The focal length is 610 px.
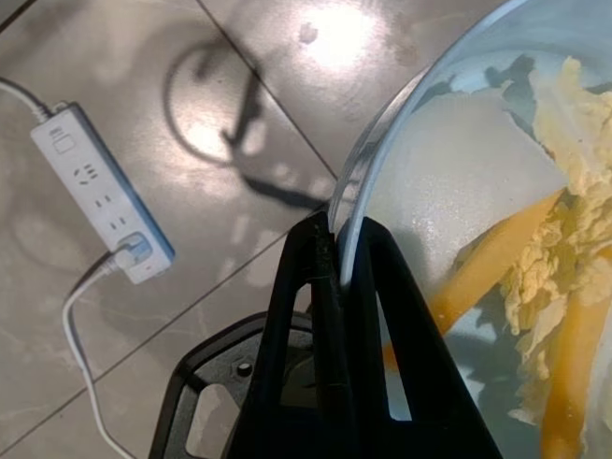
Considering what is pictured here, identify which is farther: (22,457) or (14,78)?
(22,457)

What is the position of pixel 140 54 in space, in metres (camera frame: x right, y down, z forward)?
(-0.186, -0.195, 0.690)

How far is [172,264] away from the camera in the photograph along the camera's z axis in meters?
0.764

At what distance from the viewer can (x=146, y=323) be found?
2.577ft

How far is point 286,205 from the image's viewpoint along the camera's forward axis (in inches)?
29.78

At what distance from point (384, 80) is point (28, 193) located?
44.3 centimetres

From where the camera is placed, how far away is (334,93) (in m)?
0.726

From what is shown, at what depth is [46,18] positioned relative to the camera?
26.36 inches

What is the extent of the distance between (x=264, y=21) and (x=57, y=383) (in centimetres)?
53.6

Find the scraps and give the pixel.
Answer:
(598,229)

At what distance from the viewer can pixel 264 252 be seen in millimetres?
774

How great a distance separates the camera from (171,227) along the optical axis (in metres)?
0.752

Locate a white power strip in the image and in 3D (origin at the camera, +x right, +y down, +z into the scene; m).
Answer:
(103,193), at (-0.234, -0.042, 0.701)

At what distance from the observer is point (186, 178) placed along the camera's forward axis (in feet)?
2.412

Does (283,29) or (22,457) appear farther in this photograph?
(22,457)

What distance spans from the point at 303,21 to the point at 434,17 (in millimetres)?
150

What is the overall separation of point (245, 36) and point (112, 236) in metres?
0.276

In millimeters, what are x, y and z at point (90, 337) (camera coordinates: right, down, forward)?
(-283, 142, 784)
